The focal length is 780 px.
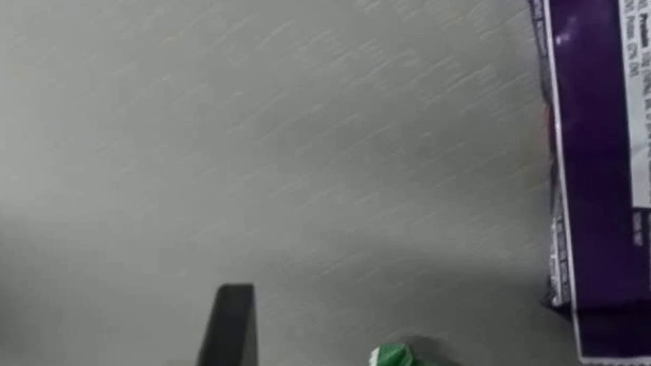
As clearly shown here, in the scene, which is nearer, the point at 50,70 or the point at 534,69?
the point at 534,69

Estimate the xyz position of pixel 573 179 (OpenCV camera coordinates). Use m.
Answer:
(0.068, -0.001, 0.213)

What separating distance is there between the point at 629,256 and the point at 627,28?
6.5 centimetres

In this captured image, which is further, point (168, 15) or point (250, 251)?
point (250, 251)

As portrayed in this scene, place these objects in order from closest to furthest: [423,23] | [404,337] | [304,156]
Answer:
[423,23] → [304,156] → [404,337]

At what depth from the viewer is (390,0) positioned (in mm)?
222

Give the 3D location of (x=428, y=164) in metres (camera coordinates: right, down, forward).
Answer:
(0.031, -0.006, 0.239)

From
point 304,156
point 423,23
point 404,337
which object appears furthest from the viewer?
point 404,337

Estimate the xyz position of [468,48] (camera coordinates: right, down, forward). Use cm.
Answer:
(4.1, -3.8, 22.3)

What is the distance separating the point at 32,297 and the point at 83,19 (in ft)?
0.347

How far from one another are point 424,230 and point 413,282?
2.0 centimetres

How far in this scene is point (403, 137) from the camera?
0.776 ft

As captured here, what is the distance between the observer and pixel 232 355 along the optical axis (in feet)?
0.414

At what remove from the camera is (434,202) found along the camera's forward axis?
0.797ft

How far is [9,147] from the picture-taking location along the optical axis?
0.257 meters

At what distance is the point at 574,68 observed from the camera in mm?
203

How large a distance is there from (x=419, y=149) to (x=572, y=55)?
55 mm

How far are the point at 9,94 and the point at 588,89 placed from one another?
0.576 feet

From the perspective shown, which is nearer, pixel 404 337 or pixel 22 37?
pixel 22 37

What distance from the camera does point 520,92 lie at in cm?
22.6

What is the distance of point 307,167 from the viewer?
0.245m

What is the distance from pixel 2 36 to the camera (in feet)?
0.794
